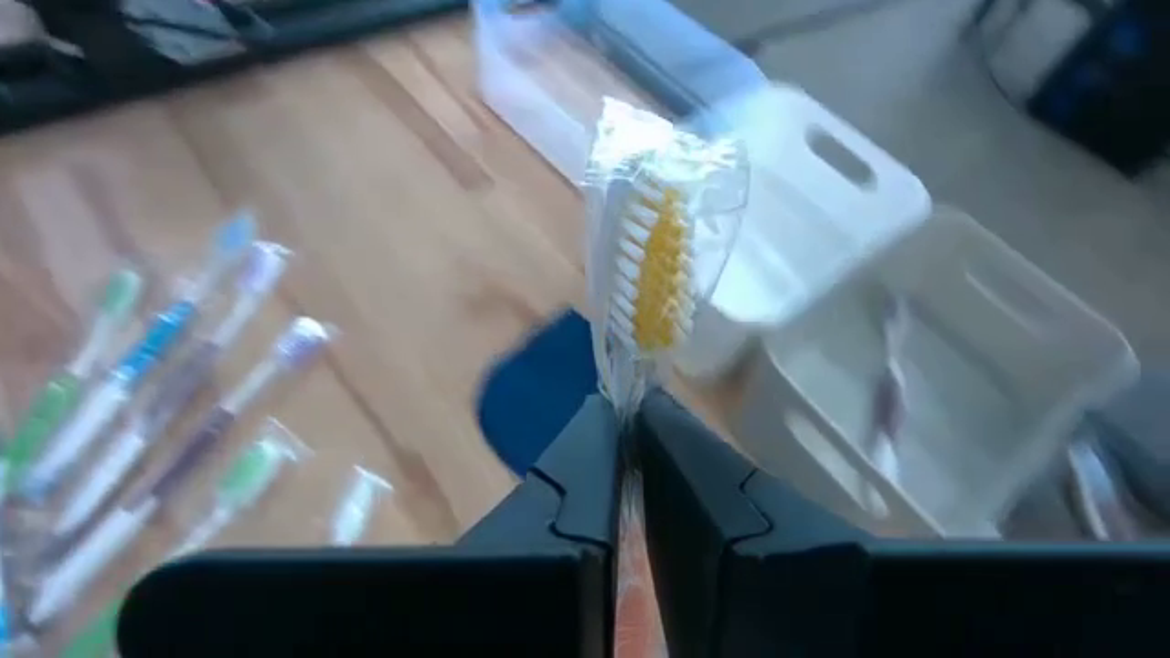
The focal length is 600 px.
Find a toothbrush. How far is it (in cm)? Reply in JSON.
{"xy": [189, 375], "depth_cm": 32.3}
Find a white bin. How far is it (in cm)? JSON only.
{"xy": [1017, 357], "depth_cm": 38.0}
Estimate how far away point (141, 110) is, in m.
0.431
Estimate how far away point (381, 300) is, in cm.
37.0
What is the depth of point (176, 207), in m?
0.386
